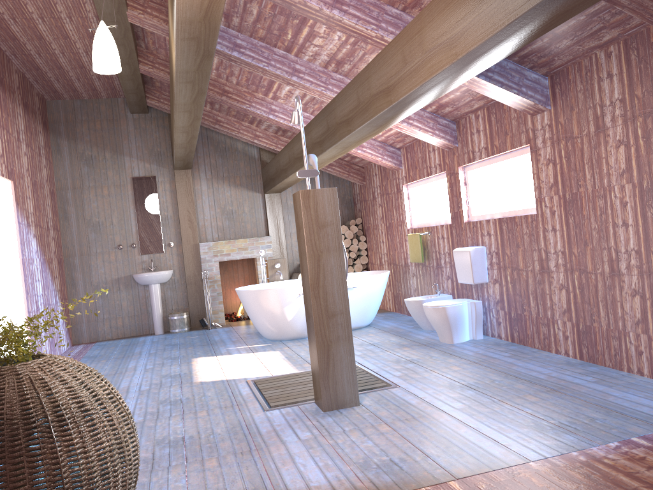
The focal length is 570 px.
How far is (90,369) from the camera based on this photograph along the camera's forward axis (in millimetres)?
2531

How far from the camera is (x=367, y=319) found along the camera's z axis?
697 centimetres

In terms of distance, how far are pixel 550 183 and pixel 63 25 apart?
16.5 ft

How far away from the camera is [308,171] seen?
403 cm

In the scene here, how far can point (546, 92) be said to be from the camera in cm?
439

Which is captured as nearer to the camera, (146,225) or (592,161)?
(592,161)

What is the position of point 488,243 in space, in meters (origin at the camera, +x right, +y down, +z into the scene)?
(1.57, -0.02, 5.50)

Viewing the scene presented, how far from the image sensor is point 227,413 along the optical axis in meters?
3.96

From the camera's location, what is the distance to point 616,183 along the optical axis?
3.82 meters

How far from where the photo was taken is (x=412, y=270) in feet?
24.3

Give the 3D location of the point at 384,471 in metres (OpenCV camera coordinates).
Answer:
(0.28, 1.08, 2.70)

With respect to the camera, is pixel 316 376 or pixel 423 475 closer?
pixel 423 475

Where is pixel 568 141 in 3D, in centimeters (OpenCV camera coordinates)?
(181, -78, 424)

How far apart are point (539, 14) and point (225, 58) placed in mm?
3703

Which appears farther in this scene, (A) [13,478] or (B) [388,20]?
(B) [388,20]

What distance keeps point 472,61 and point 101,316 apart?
7.21 m

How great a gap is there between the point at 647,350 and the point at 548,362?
831 mm

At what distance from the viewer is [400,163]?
736 centimetres

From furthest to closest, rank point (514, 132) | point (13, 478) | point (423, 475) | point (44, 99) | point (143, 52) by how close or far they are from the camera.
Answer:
point (44, 99) > point (143, 52) > point (514, 132) > point (423, 475) > point (13, 478)

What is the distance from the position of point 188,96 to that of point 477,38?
2792 millimetres

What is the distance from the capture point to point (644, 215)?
3.63m

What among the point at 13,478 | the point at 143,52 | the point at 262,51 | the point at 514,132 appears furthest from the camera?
the point at 143,52

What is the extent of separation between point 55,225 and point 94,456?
663 centimetres
